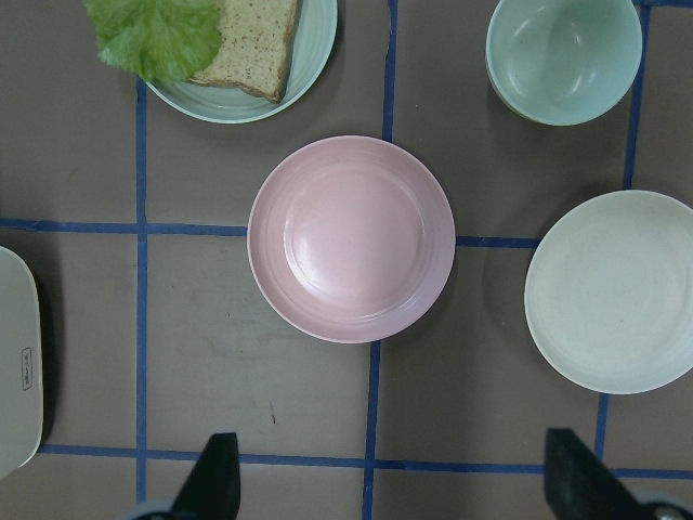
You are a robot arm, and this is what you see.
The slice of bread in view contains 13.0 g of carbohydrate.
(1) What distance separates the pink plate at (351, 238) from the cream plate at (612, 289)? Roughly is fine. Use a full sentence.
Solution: The distance of the pink plate at (351, 238) from the cream plate at (612, 289) is about 27 centimetres.
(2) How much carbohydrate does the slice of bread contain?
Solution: 13.0 g
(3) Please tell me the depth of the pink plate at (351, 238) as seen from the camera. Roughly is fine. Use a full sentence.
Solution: The camera is separated from the pink plate at (351, 238) by 50 centimetres.
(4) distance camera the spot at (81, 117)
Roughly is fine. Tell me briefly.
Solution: The depth of the spot at (81, 117) is 49 centimetres.
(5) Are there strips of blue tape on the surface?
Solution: Yes, there are.
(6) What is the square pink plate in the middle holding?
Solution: The pink plate is round, not square, and it is empty.
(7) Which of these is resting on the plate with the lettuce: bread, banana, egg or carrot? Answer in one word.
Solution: Bread
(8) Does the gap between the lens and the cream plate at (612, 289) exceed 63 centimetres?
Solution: No.
